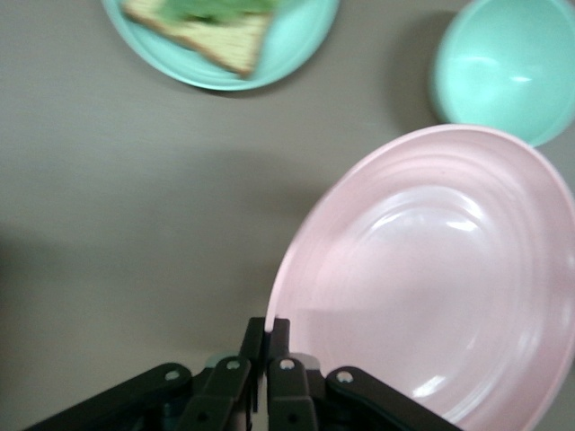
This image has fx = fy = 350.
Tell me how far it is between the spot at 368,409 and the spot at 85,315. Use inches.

13 inches.

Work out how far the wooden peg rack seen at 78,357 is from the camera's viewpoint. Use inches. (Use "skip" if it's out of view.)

skip

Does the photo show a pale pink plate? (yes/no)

Yes.

